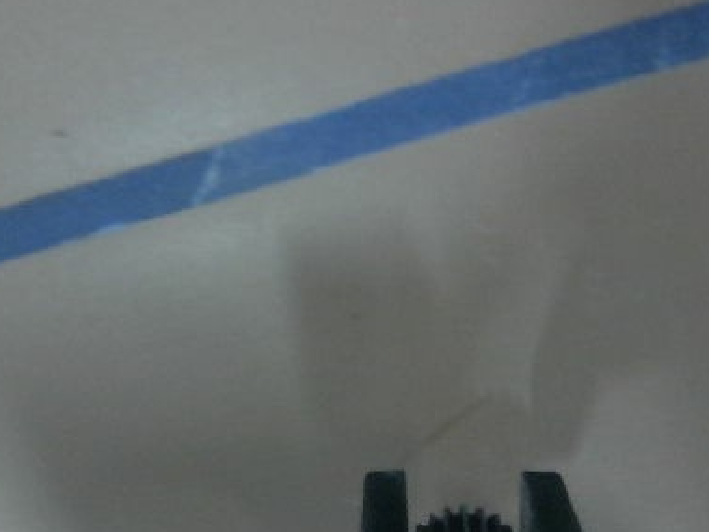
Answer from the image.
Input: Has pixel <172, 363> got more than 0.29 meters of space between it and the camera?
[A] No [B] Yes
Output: A
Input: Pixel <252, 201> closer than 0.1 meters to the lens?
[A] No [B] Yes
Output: A
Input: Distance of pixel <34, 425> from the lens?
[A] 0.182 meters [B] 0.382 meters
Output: A
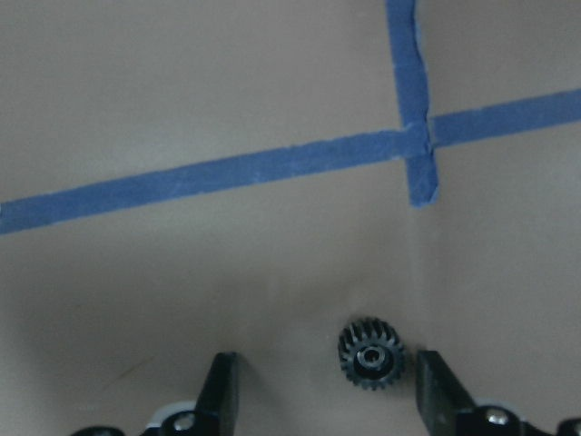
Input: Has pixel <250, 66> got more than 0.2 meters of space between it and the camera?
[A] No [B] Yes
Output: A
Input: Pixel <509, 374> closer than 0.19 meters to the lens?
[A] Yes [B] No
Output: A
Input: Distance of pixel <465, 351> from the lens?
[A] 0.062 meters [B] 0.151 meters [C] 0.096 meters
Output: B
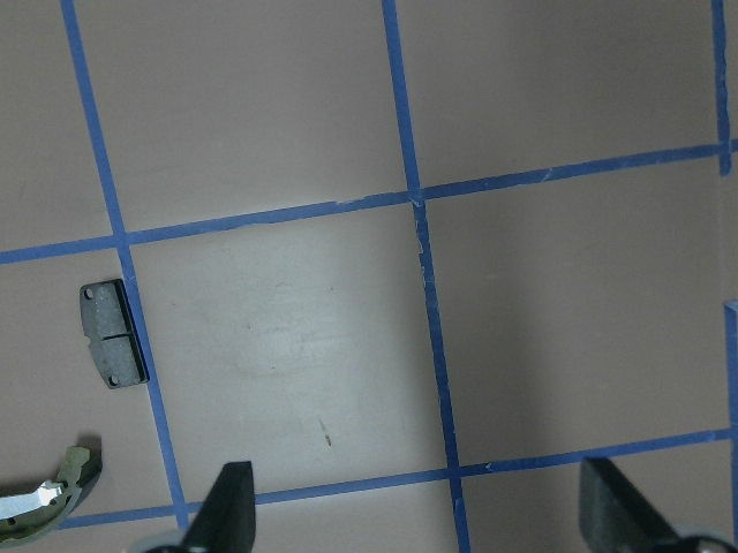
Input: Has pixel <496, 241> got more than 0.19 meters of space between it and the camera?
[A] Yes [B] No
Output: A
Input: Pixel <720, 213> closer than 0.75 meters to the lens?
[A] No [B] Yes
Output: B
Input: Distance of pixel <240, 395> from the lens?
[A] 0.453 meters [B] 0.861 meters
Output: A
